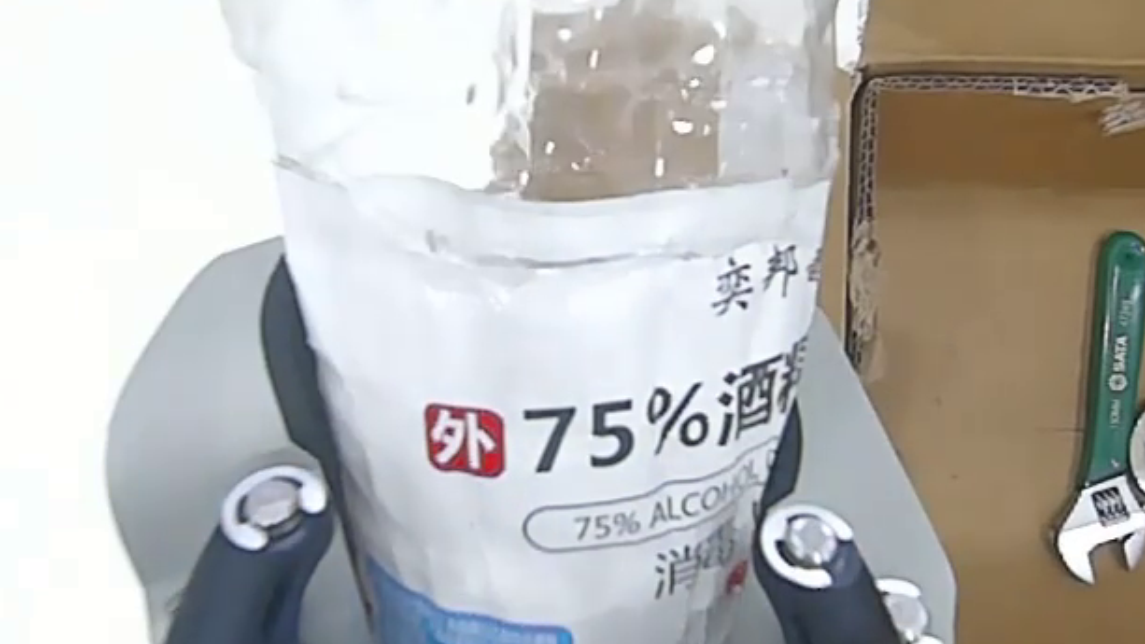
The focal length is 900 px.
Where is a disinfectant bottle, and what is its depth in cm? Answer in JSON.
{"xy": [542, 83], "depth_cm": 7.3}
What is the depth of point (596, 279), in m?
0.08
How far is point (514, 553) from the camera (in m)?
0.09
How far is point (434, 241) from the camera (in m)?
0.08
